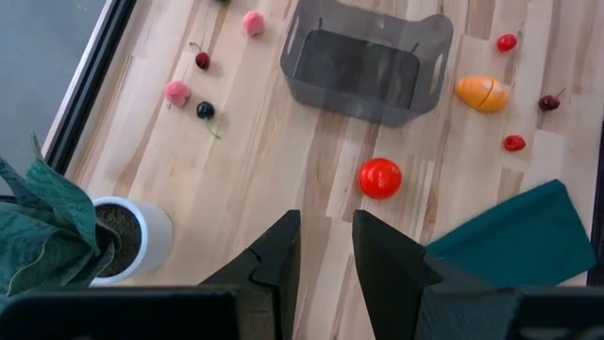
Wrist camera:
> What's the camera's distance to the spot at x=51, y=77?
1335 millimeters
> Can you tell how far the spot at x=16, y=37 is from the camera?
1365 millimeters
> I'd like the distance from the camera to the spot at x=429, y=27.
393 millimeters
